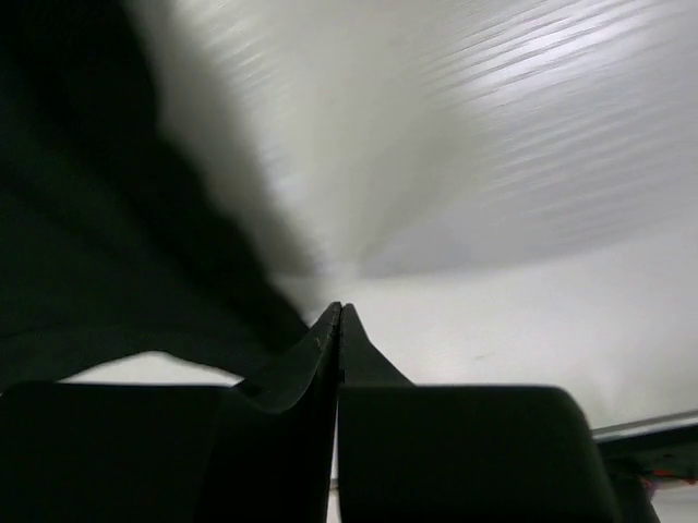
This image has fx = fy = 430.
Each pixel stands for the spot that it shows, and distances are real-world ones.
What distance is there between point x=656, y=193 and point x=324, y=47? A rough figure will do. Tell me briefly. Point x=656, y=193 and point x=324, y=47 sit about 12cm from each other.
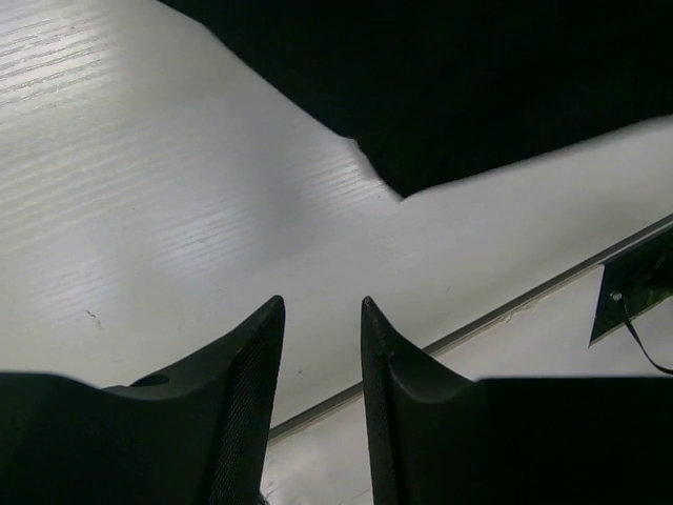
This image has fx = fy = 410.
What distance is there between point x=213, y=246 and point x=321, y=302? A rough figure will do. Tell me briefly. Point x=213, y=246 and point x=321, y=302 sit about 10cm from each other.
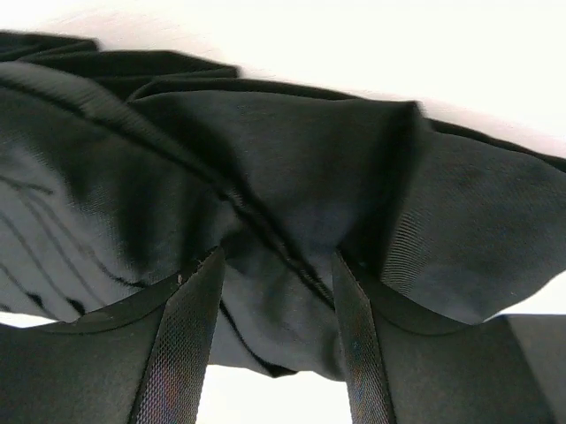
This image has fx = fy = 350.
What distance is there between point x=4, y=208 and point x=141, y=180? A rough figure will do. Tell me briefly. Point x=4, y=208 and point x=141, y=180 sit about 10cm from each other.
